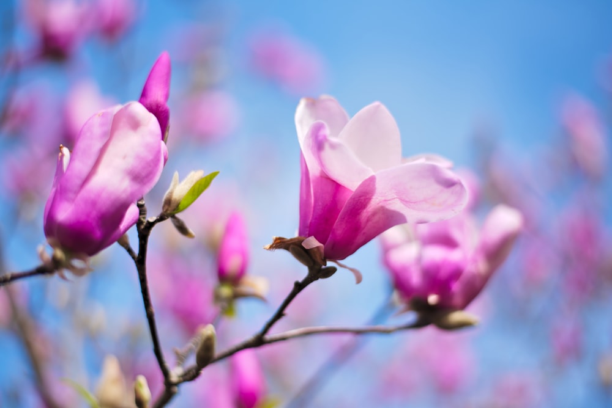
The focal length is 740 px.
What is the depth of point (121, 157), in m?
0.265
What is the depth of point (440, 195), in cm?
28.3
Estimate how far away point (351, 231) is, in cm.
29.4
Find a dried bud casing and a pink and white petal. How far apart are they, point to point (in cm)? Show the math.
Dried bud casing: pixel (453, 319), depth ≈ 36.1 cm
Pink and white petal: pixel (395, 204), depth ≈ 29.2 cm
Difference across the image ≈ 6.7 cm
Depth difference = 36.1 - 29.2 = 6.9 cm
Straight-line distance = sqrt(difference across the image^2 + depth difference^2) = sqrt(6.7^2 + 6.9^2) = 9.6 cm
